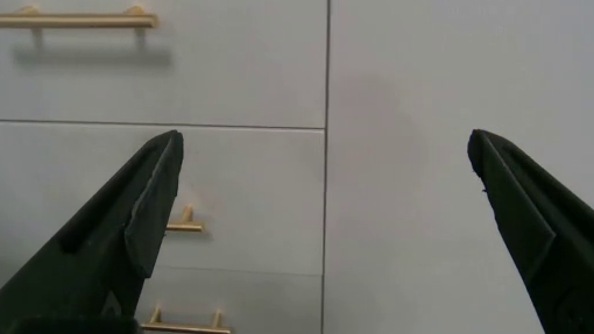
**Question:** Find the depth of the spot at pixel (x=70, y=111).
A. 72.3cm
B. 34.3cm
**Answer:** B

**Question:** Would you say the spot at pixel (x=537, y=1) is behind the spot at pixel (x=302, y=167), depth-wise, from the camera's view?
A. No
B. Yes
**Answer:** A

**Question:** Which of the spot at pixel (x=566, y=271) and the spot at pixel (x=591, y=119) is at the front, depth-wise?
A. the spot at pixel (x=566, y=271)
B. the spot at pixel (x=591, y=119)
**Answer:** A

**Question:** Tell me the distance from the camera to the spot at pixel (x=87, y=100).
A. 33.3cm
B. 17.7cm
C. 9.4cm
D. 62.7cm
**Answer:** A

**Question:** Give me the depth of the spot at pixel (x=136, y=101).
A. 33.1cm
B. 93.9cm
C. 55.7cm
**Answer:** A

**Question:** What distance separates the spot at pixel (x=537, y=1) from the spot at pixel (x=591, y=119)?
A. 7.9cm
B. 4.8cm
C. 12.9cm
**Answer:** C

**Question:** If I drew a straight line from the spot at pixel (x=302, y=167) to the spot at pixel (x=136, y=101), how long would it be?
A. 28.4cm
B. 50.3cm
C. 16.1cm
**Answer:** C

